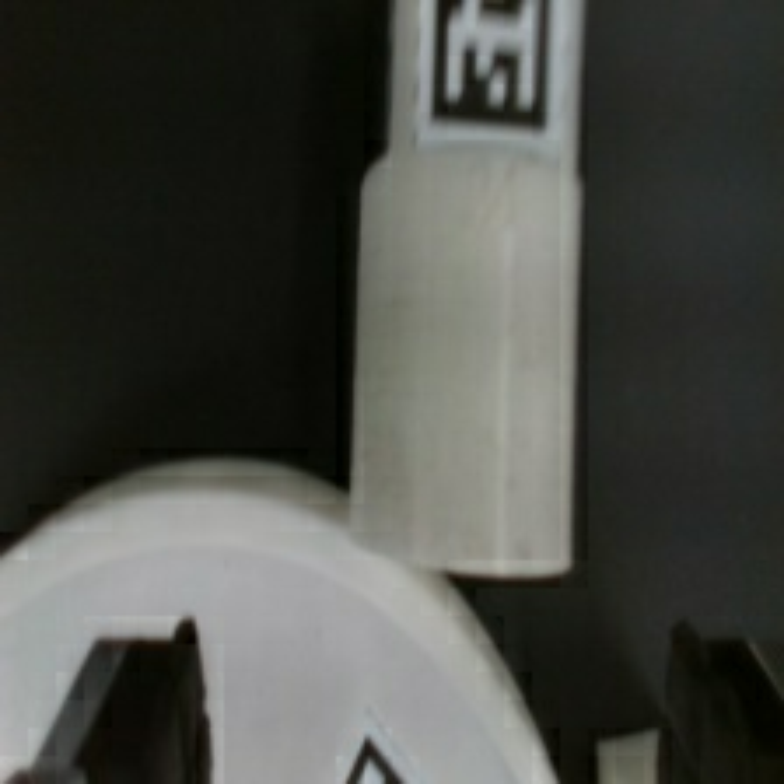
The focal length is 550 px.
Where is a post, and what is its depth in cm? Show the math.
Pixel: (467, 351)
Opposite edges: (359, 284), (576, 290)
Span in the image = sqrt((576 - 359)^2 + (290 - 284)^2) = 217 px
Physical span ≈ 3.8 cm
Depth = focal length * physical span / span in the image = 550 * 3.8 / 217 = 9.6 cm
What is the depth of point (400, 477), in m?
0.09
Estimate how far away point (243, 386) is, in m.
0.13
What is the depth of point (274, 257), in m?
0.13
